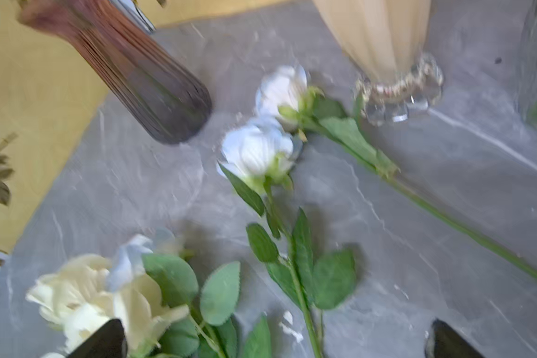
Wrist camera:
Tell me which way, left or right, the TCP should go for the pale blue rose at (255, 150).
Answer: left
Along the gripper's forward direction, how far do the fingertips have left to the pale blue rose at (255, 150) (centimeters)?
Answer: 21.3 centimetres
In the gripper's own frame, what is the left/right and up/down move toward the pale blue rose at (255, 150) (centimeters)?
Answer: left: 1.6 centimetres / down: 4.2 centimetres
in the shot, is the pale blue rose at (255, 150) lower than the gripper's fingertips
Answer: no
